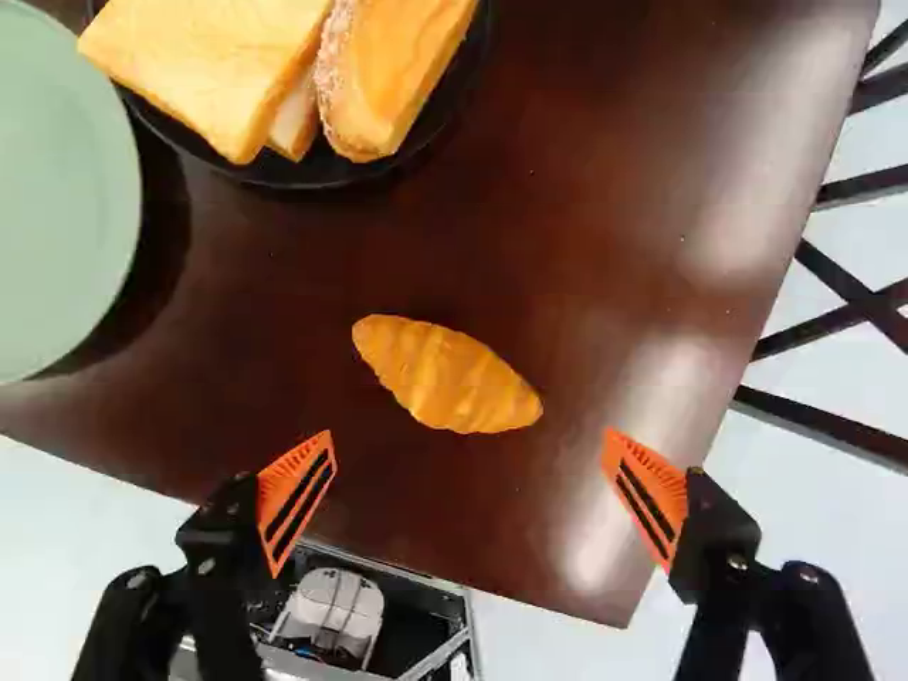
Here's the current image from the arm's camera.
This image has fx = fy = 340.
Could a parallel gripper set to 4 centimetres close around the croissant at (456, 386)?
Nope
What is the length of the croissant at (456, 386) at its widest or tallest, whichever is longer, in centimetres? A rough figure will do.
Roughly 11 centimetres.
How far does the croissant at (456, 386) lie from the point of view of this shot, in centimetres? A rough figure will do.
The camera is 21 centimetres from the croissant at (456, 386).
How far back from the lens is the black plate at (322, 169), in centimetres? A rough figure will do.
23 centimetres or so.
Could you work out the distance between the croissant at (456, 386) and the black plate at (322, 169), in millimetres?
Around 171 millimetres, point to point.
